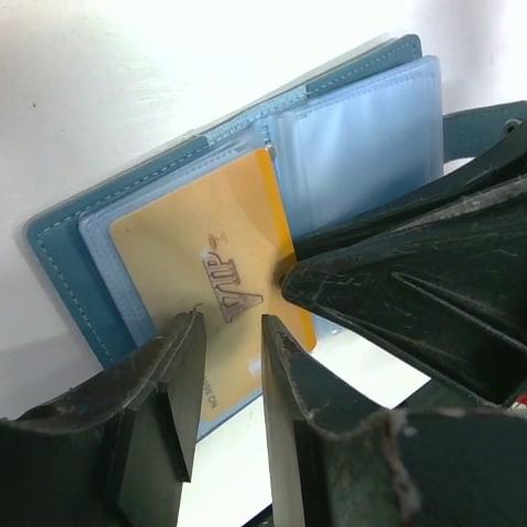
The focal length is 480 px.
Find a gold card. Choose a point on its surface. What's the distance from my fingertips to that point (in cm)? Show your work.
Where the fingertips would meet: at (229, 322), depth ≈ 14.9 cm
Gold card: at (204, 246), depth ≈ 14.9 cm
Forward = object depth − fingertip depth = 14.9 − 14.9 = 0.0 cm
Right of the fingertips ≈ -0.8 cm
Down from the fingertips ≈ -2.4 cm
Distance = √(forward² + right² + down²) = √(0.0² + (-0.8)² + (-2.4)²) = 2.5 cm
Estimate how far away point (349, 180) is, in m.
0.18
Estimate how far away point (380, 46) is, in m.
0.18
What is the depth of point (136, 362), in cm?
9.8
